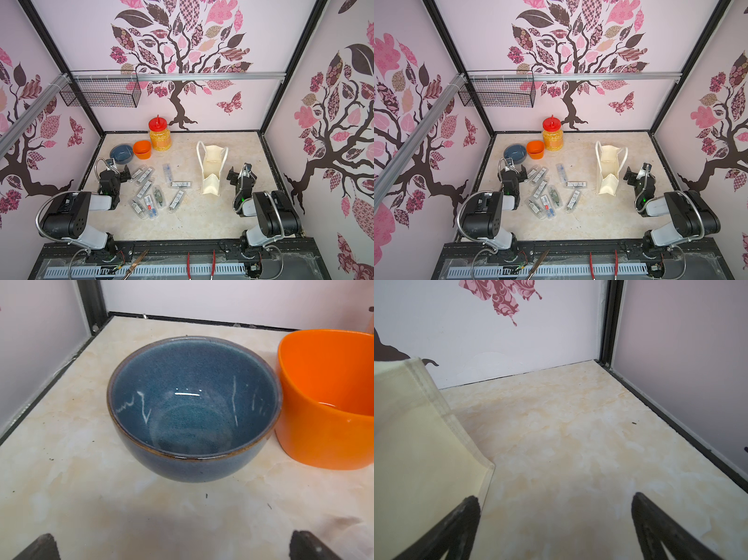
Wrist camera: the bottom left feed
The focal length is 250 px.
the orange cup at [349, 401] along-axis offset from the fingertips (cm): 16.1
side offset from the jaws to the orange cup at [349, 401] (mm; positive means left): -179
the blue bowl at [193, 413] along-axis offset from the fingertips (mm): 159
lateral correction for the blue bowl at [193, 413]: right
